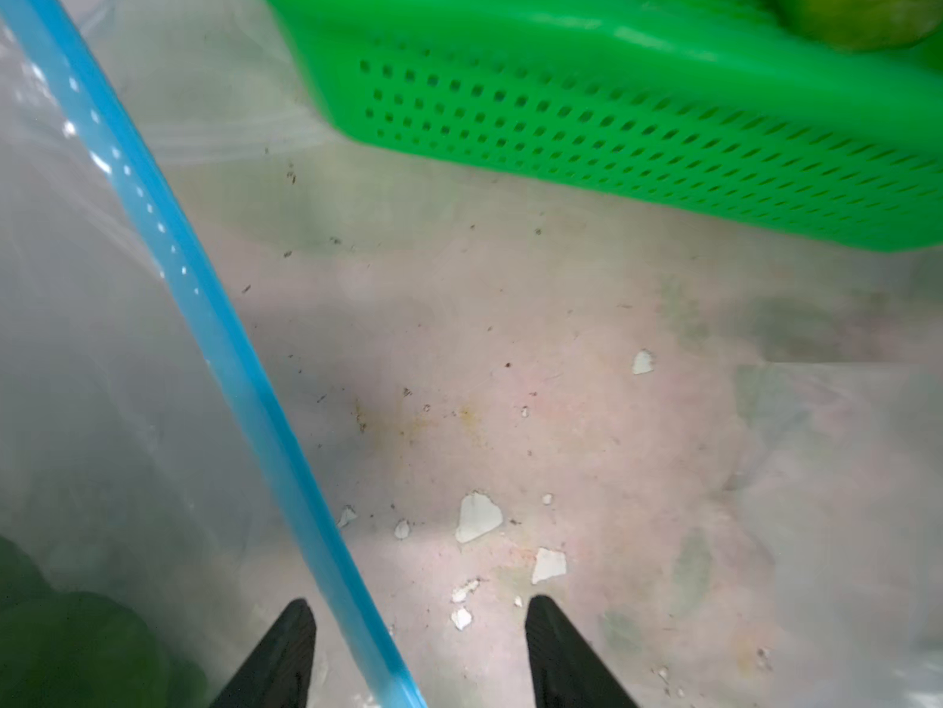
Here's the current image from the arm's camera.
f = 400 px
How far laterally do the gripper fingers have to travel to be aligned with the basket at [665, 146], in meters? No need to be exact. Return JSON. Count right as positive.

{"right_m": 0.08}

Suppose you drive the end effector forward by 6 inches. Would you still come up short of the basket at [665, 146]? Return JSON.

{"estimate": false}

